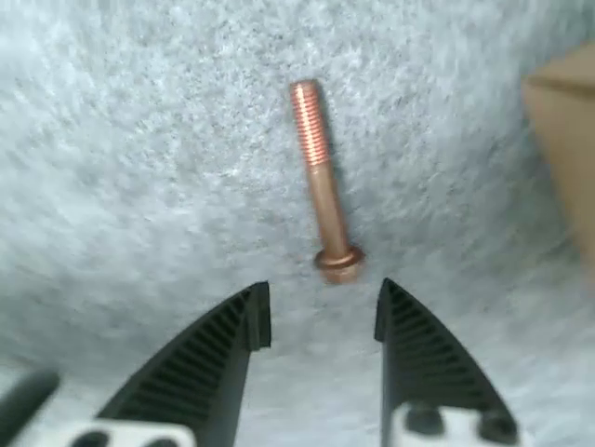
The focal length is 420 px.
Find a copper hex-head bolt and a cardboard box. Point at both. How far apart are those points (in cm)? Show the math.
Copper hex-head bolt: at (339, 261), depth ≈ 15.7 cm
Cardboard box: at (559, 93), depth ≈ 12.1 cm
Offset in the image plane ≈ 7.8 cm
Depth offset = 15.7 - 12.1 = 3.6 cm
Straight-line distance = √(offset in the image plane² + depth offset²) = √(7.8² + 3.6²) = 8.6 cm
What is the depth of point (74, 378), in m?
0.198
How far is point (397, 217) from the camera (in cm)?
16.4
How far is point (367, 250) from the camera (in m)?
0.170
